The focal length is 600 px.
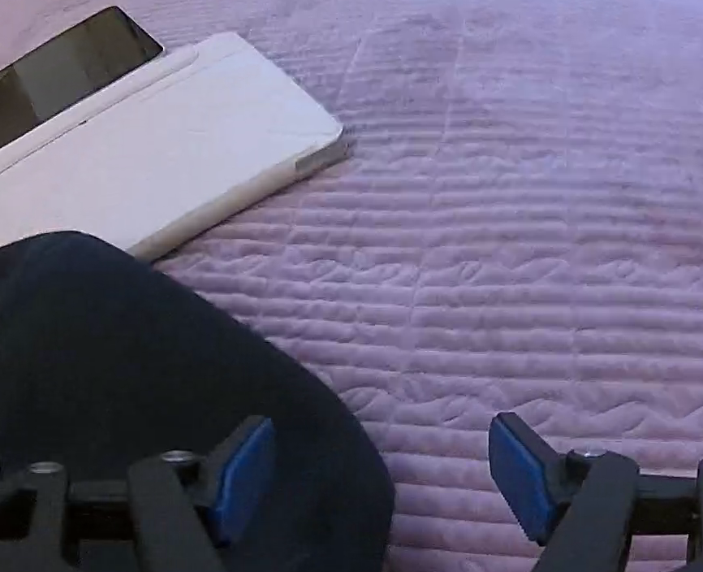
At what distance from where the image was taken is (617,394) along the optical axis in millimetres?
204

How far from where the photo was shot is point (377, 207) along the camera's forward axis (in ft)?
0.917

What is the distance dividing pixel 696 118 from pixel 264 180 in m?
0.233

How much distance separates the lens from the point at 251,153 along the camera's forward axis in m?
0.305

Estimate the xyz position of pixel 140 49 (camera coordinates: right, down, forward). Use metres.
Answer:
(-0.166, -0.182, 0.427)

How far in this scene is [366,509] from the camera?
0.170 meters

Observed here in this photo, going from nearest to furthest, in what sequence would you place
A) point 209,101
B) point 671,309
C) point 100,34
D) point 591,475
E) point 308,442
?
point 591,475 < point 308,442 < point 671,309 < point 209,101 < point 100,34

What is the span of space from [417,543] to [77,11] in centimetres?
58.0

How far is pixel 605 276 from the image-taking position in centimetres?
23.5

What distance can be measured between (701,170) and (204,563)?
287mm

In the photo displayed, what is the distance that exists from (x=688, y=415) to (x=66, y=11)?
63.6 centimetres

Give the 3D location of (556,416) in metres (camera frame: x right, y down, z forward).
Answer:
(0.073, 0.047, 0.204)

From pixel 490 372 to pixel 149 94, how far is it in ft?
0.922

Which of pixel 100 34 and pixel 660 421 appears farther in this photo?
pixel 100 34

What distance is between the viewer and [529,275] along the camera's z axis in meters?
0.242

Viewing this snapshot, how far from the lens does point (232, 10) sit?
0.443 m

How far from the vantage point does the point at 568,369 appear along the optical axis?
0.214 m

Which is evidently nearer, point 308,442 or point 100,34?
point 308,442

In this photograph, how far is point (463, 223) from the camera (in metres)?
0.265

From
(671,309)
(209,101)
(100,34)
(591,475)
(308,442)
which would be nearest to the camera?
(591,475)

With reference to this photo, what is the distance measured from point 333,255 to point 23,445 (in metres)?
0.153

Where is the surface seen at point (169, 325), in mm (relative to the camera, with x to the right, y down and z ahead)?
(-57, 12, 183)

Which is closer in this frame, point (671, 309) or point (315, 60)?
point (671, 309)
